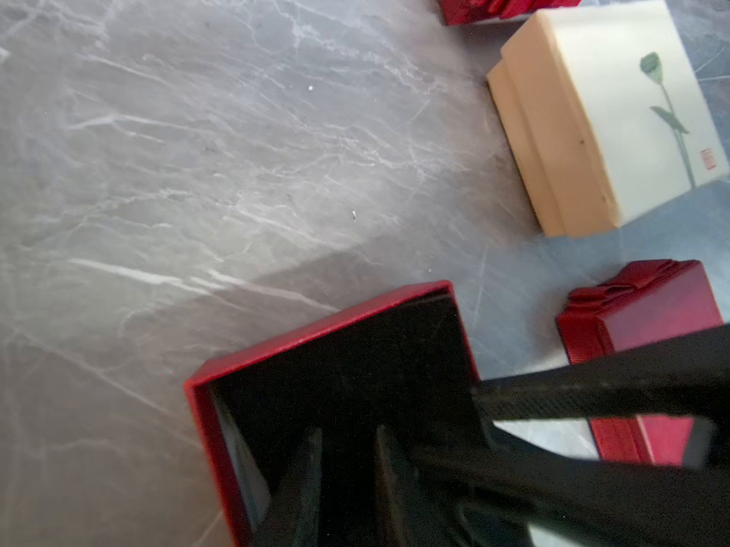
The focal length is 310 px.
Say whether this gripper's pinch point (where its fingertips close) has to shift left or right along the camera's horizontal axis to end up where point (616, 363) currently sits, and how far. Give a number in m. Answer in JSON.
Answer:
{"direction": "right", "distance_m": 0.067}

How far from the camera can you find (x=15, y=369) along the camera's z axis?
8.6 centimetres

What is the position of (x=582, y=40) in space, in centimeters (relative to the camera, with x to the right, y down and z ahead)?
(8.9, -9.0, 13.0)

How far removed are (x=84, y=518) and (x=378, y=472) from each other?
9.0 cm

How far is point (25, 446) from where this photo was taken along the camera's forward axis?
3.35 inches

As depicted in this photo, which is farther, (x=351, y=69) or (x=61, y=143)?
(x=351, y=69)

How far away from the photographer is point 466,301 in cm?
14.3

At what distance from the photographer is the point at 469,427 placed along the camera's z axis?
0.322ft

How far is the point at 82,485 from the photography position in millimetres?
89

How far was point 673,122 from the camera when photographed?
144mm

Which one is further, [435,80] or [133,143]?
[435,80]

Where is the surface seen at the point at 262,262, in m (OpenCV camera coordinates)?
(-0.039, -0.004, 0.113)

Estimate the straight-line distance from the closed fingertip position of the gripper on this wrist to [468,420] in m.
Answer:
0.038

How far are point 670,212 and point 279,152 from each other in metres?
0.240

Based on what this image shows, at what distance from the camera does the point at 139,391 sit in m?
0.096

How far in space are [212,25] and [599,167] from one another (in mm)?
161

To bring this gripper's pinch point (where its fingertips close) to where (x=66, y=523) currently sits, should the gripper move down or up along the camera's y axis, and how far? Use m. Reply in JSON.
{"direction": "down", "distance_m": 0.020}

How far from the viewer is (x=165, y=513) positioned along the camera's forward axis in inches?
3.77

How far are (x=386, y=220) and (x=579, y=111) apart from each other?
8.7 cm

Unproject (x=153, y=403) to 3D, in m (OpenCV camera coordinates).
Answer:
(-0.069, 0.040, 0.097)

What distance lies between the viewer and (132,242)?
9.9 centimetres

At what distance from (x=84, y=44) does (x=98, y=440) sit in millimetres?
123

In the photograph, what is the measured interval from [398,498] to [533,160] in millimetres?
146

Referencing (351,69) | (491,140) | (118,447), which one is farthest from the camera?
(491,140)

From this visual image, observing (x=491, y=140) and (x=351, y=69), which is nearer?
(x=351, y=69)

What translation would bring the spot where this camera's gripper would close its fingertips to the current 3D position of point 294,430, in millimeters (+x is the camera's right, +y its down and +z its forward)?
(-19, 1, 8)

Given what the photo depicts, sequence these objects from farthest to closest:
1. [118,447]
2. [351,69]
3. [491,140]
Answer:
[491,140]
[351,69]
[118,447]
